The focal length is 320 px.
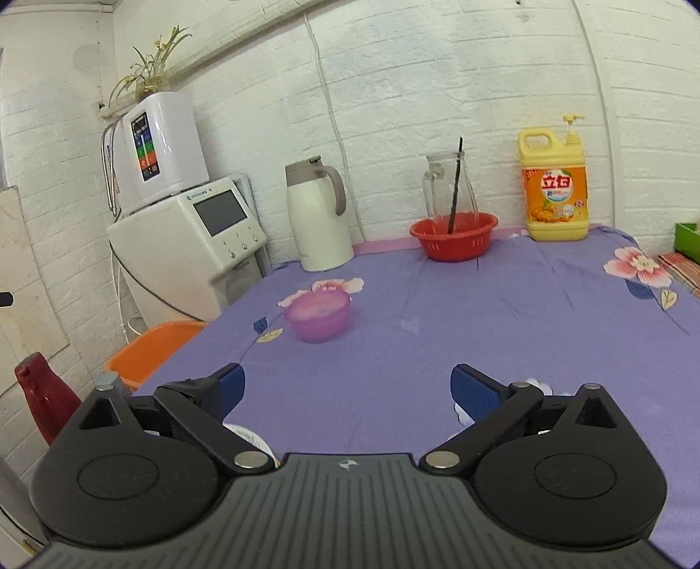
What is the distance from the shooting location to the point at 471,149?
661 millimetres

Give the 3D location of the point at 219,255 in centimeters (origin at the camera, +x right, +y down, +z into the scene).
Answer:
(-30.7, -6.8, 72.6)

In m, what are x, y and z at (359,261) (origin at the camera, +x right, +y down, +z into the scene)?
(0.021, -0.051, 0.749)

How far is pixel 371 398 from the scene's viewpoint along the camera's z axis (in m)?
0.33

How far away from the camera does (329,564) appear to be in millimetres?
32

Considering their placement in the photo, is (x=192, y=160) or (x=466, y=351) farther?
(x=192, y=160)

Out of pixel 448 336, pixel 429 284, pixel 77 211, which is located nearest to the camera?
pixel 448 336

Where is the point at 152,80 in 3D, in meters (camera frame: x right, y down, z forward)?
(-0.542, -0.558, 0.642)

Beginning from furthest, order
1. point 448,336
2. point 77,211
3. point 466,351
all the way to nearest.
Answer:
point 77,211
point 448,336
point 466,351

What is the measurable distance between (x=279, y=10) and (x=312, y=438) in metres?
0.89

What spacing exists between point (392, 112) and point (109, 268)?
0.99 meters

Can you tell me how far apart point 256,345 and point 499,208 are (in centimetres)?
60.3

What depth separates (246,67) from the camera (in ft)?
2.35

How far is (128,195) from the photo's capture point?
29.34 inches

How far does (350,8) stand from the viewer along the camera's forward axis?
22.84 inches

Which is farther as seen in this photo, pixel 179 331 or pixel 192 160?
pixel 179 331

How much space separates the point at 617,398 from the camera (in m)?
0.21

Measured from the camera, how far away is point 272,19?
599 millimetres

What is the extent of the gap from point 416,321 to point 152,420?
0.40 m

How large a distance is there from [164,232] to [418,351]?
68.1 cm

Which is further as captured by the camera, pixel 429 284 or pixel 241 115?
pixel 241 115

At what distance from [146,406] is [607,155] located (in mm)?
880

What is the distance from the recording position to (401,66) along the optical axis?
0.62 meters
